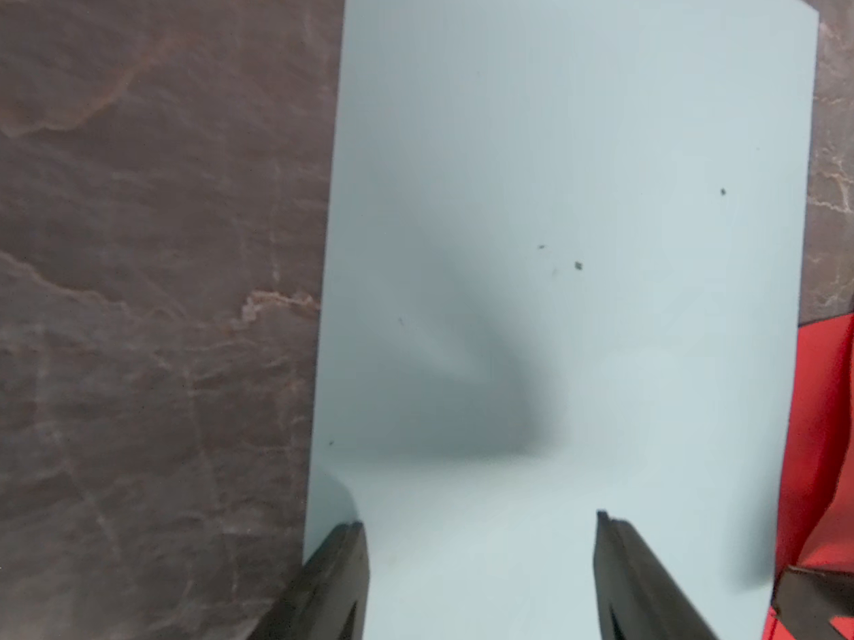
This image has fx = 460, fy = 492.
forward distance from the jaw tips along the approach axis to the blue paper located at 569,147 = 0.053 m
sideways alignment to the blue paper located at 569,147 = 0.024 m to the right
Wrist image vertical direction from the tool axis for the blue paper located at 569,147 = Up
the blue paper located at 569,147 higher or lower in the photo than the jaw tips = Higher
